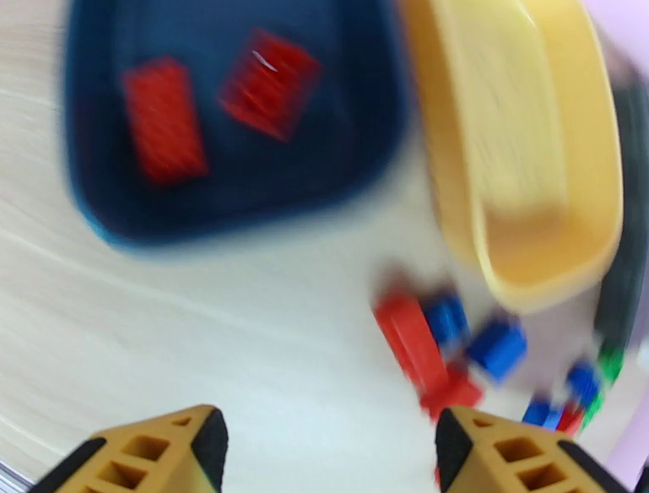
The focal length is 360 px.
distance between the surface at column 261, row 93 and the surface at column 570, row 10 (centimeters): 25.7
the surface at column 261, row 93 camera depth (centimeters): 18.6
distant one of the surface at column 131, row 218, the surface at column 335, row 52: surface at column 335, row 52
